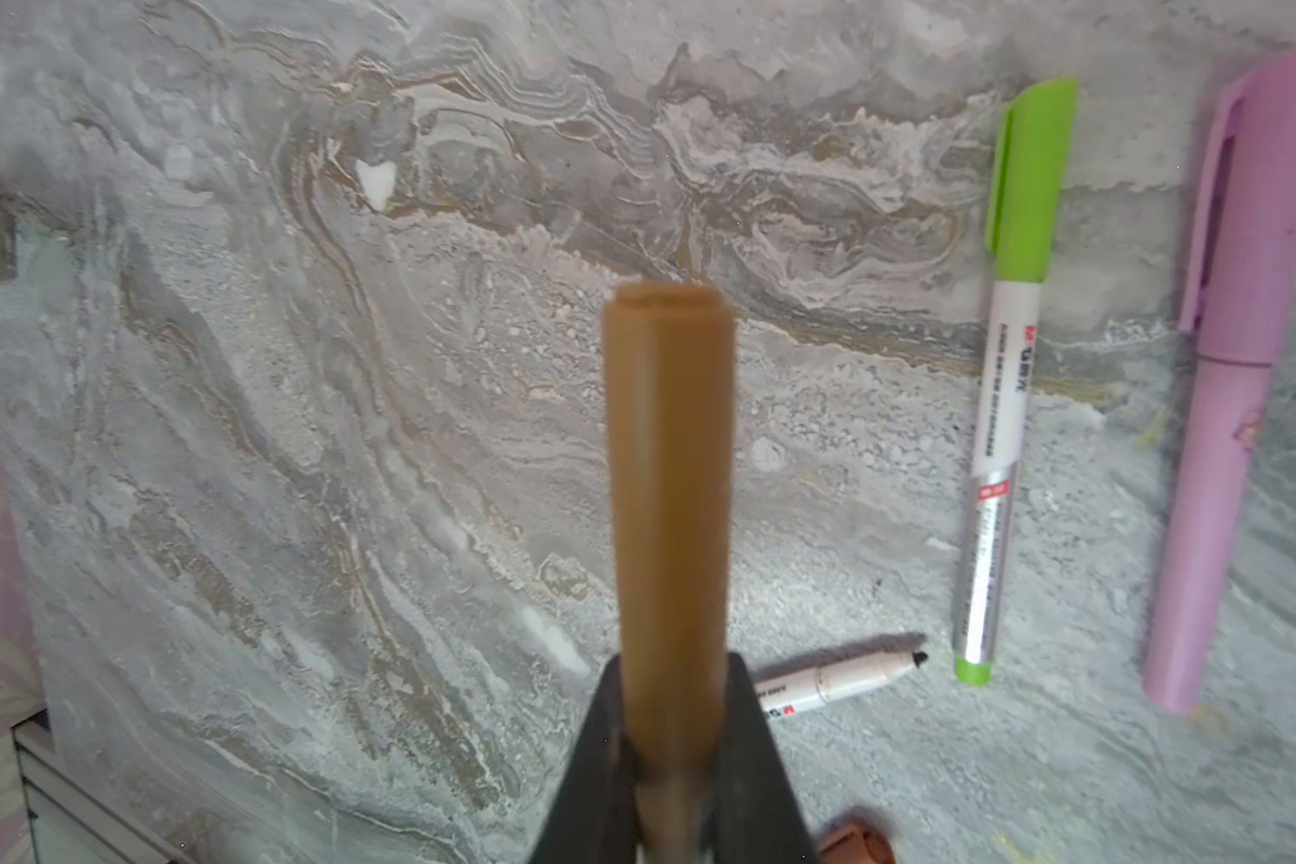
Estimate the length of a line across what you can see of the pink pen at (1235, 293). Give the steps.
Real size ≈ 13.6 cm
Edges: (1153, 702), (1283, 56)
Apparent size = √((1283 − 1153)² + (702 − 56)²) = 659 px
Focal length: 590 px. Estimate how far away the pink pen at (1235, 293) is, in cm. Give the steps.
Depth = focal length × real size / apparent size = 590 × 13.6 / 659 = 12.2 cm
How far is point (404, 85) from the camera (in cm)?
21.5
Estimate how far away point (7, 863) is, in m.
0.48
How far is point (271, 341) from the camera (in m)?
0.27
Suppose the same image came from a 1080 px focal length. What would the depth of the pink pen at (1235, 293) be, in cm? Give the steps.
Depth = focal length × real size / apparent size = 1080 × 13.6 / 659 = 22.3 cm
